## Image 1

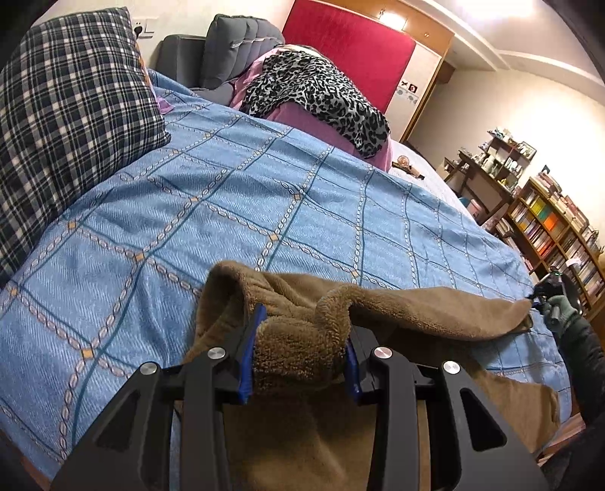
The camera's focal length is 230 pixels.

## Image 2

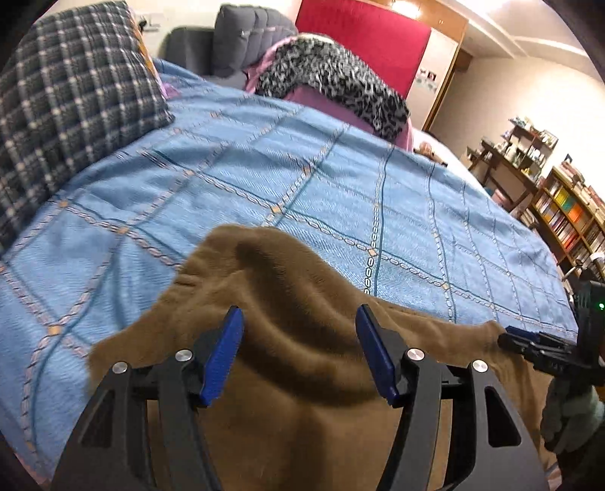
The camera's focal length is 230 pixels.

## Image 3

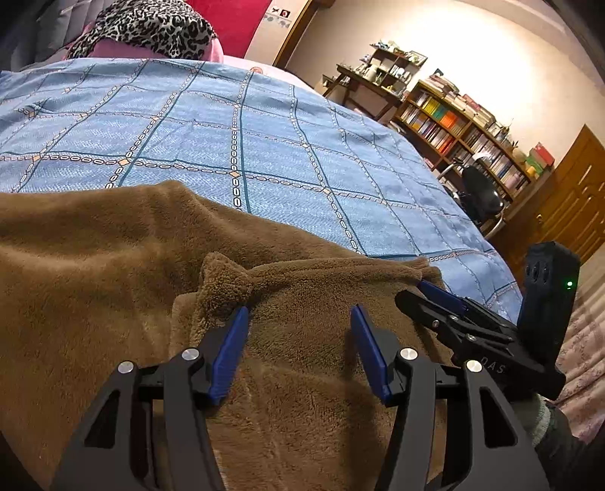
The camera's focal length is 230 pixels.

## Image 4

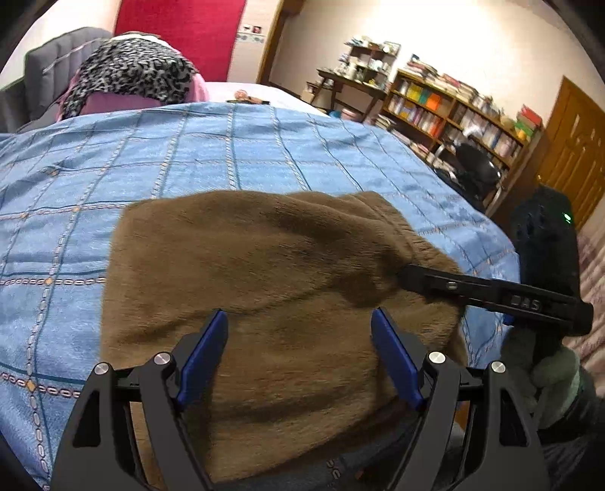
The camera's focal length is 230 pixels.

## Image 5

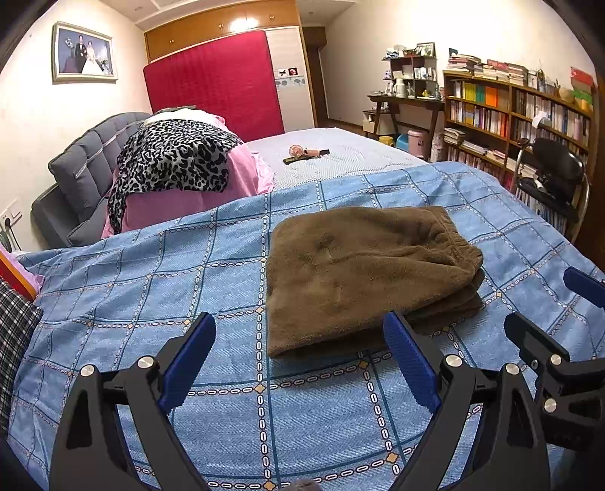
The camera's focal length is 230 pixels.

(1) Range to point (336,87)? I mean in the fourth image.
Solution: Approx. 294.2 cm
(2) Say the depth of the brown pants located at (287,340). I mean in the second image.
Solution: Approx. 13.0 cm
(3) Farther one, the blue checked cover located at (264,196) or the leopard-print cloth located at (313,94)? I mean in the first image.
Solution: The leopard-print cloth
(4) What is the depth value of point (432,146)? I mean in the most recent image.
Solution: Approx. 211.1 cm
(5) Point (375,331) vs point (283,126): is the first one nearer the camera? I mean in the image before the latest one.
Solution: Yes
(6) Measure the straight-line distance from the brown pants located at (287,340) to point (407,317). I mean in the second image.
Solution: Approx. 13.4 cm
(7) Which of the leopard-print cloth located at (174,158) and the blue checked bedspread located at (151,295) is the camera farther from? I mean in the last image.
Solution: The leopard-print cloth
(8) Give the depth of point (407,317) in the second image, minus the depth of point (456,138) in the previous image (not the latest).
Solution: -143.5 cm
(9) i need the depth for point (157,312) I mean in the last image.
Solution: Approx. 35.2 cm
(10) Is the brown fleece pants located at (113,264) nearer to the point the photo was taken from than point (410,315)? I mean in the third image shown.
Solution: Yes
